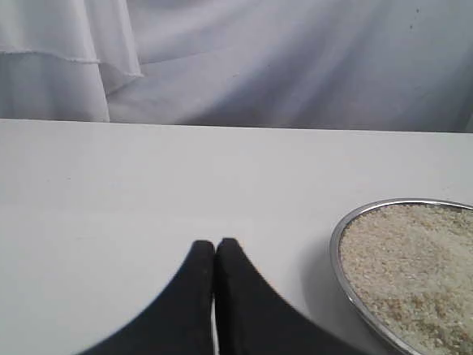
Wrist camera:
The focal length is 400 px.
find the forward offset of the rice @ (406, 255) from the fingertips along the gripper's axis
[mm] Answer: 229 mm
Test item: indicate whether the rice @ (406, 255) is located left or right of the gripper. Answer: right
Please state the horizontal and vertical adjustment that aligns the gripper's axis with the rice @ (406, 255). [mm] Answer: 182 mm to the right, then 131 mm down
